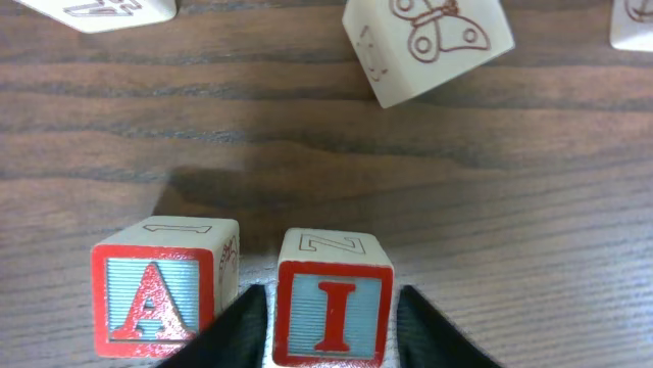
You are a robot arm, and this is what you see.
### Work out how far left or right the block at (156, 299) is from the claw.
Left by 4.2 cm.

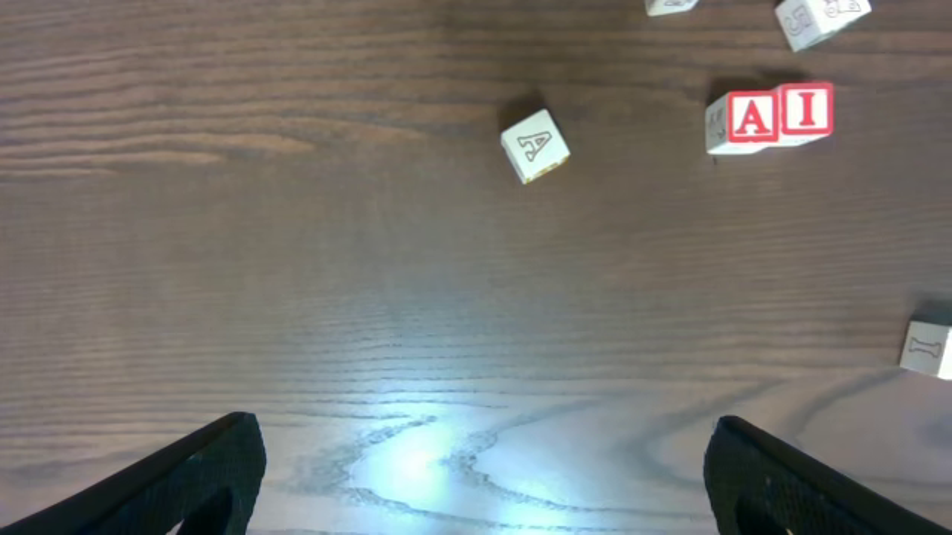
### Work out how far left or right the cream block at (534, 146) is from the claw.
Right by 3.2 cm.

